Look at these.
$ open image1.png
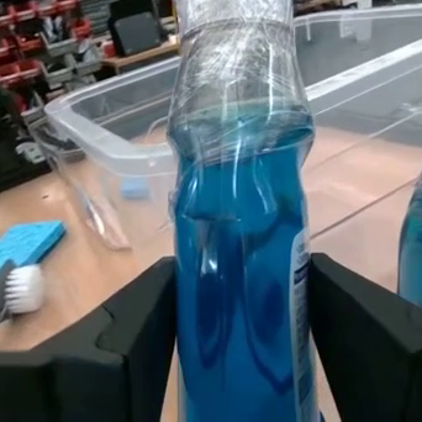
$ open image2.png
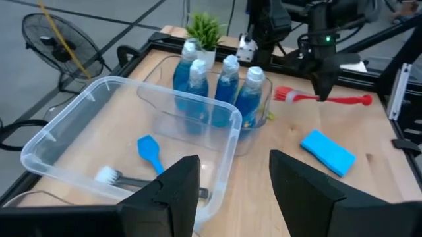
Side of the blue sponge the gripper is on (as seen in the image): left
